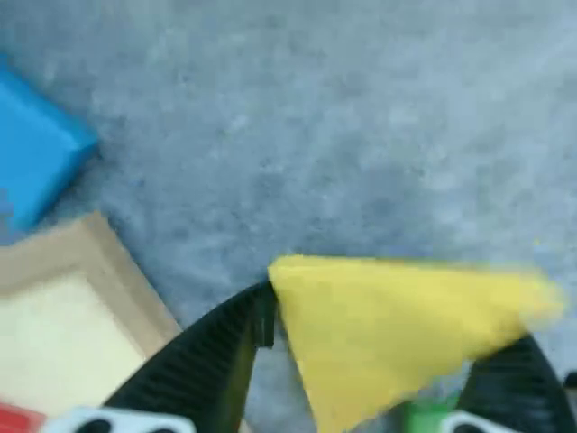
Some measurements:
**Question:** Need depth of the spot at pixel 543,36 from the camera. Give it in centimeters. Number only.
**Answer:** 8.3

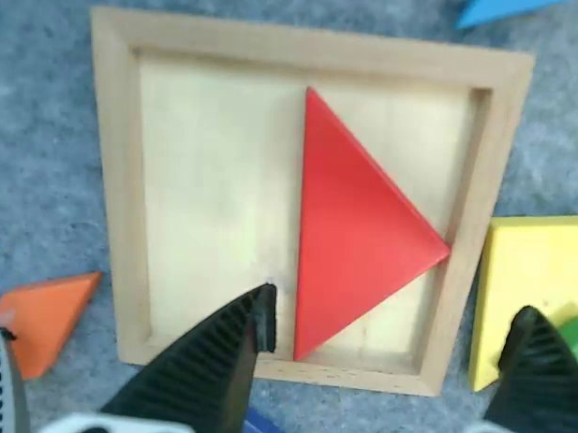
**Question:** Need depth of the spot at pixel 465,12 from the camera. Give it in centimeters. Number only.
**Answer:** 11.1

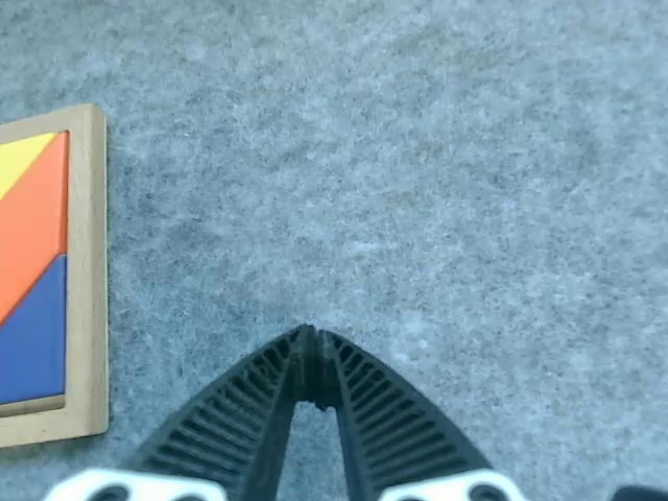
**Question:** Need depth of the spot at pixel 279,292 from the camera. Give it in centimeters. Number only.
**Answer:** 15.6

